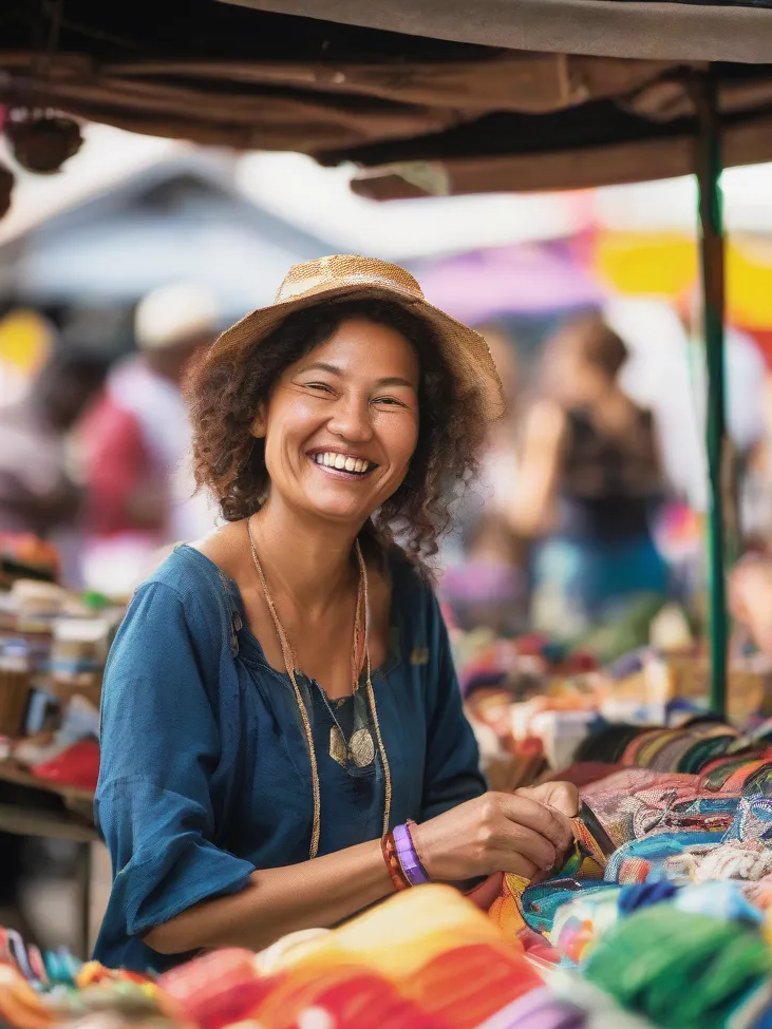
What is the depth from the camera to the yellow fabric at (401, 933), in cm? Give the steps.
Edges: (283, 967), (495, 923)
True span parallel to the image plane ≈ 22.6 cm
Span in the image = √((495 − 283)² + (967 − 923)²) = 217 px
Focal length ≈ 1490 px
Depth = focal length × true span ÷ span in the image = 1490 × 22.6 ÷ 217 = 155.2 cm
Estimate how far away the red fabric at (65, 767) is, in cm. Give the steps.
Edges: (31, 768), (99, 768)
True span parallel to the image plane ≈ 15.5 cm
Span in the image = 99 − 31 = 68 px
Depth = focal length × true span ÷ span in the image = 1490 × 15.5 ÷ 68 = 339.6 cm
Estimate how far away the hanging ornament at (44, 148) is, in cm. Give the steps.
Edges: (8, 141), (84, 141)
True span parallel to the image plane ≈ 16.8 cm
Span in the image = 84 − 8 = 76 px
Depth = focal length × true span ÷ span in the image = 1490 × 16.8 ÷ 76 = 329.4 cm
